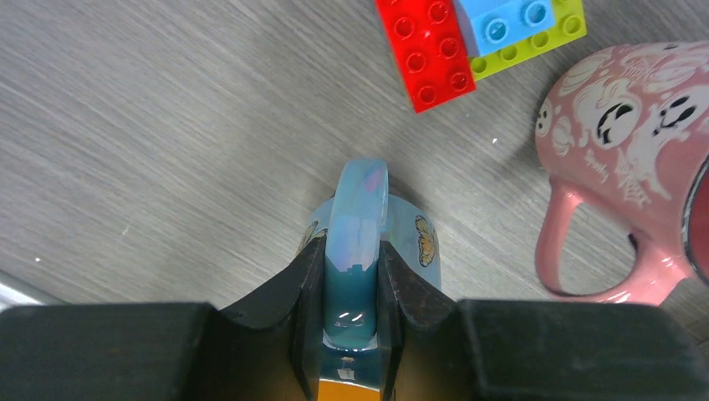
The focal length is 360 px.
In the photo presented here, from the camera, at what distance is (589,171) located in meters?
0.162

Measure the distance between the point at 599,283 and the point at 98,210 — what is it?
35.9 centimetres

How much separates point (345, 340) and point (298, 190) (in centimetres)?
13.0

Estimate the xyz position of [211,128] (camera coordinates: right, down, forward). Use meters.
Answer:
(-0.089, -0.045, 0.223)

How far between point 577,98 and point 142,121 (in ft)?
0.805

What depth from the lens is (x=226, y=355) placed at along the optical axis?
0.046 metres

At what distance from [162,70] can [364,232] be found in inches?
6.67

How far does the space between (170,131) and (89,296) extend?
156 mm

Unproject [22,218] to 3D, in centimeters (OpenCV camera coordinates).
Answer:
(-23.2, 1.2, 25.0)

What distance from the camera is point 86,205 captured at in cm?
24.5

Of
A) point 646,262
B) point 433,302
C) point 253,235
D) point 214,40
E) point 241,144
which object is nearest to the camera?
point 433,302

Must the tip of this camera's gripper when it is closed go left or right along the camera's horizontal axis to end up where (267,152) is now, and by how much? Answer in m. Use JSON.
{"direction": "left", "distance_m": 0.051}

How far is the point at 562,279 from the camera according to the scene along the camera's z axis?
0.850ft

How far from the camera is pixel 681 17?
0.638ft

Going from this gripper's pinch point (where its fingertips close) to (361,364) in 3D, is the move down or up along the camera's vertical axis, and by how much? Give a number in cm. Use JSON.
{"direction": "down", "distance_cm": 3.8}

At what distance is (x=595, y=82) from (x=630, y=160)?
0.055m

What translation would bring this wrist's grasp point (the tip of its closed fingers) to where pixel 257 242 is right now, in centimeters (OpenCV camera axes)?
(-6.5, 1.1, 10.4)

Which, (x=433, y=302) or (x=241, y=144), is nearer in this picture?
(x=433, y=302)

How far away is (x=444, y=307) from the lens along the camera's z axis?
0.257 feet

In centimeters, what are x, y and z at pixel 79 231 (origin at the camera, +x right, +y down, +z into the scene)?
(-19.5, 2.2, 25.3)

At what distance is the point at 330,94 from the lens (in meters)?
0.214

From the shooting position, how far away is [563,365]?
3.1 centimetres

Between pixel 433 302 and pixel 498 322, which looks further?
pixel 433 302

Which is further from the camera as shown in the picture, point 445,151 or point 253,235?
point 253,235

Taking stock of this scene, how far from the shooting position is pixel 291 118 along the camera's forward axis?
220 mm

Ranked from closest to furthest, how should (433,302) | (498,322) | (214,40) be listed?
1. (498,322)
2. (433,302)
3. (214,40)

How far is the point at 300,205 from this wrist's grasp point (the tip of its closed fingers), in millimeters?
99
